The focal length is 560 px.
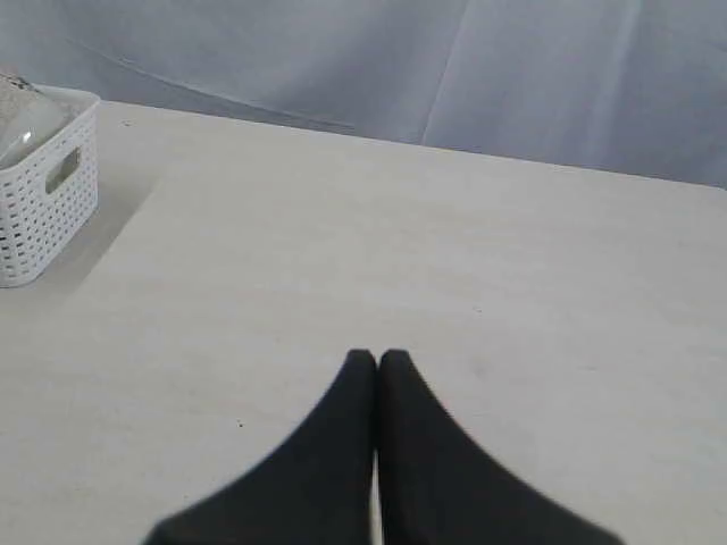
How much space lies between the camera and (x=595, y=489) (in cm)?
31.1

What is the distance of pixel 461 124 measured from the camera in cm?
70.3

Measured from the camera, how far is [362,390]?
0.315 feet

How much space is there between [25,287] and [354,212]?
0.267 metres

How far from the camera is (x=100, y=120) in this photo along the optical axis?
0.599 metres

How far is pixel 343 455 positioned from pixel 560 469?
0.939 feet

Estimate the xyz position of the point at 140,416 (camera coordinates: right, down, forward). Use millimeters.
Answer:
(-121, 90, 309)

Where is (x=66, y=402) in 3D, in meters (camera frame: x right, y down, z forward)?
(-0.162, 0.083, 0.310)

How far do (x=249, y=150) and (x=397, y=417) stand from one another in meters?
0.538

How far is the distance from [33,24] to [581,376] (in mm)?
711

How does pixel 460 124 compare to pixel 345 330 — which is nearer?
pixel 345 330

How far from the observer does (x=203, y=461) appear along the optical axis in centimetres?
29.2

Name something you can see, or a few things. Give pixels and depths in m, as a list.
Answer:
- basket [42, 189]: 0.376 m

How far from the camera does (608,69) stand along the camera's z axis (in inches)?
25.90

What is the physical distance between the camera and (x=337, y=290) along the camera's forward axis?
0.423 m

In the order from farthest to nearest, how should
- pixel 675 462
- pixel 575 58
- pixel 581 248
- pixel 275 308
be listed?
pixel 575 58 > pixel 581 248 > pixel 275 308 > pixel 675 462

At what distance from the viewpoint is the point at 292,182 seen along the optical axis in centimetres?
55.2

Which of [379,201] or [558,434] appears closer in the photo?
[558,434]
